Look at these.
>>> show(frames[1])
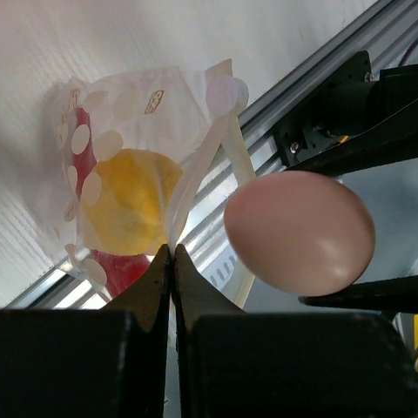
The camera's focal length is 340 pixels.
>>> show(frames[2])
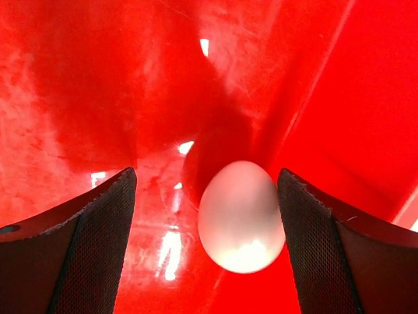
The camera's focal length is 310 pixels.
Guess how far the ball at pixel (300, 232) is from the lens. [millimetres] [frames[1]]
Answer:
119 mm from the camera.
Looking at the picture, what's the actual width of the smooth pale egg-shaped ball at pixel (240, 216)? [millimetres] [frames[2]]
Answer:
It measures about 42 mm.
